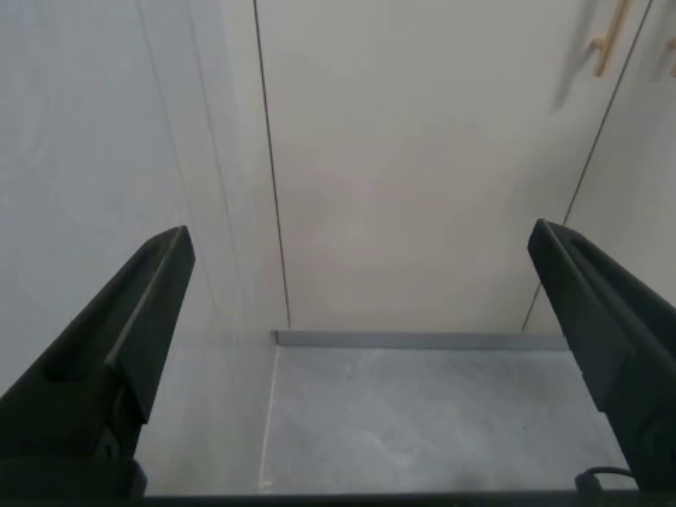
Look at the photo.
How far from the camera would you say the spot at (617, 179) is?
23.5 inches.
what is distance between the spot at (617, 179) and the spot at (397, 169)
11.4 inches.
Compared to the spot at (397, 169), how much farther from the lens is the spot at (447, 310)?
7.1 inches.
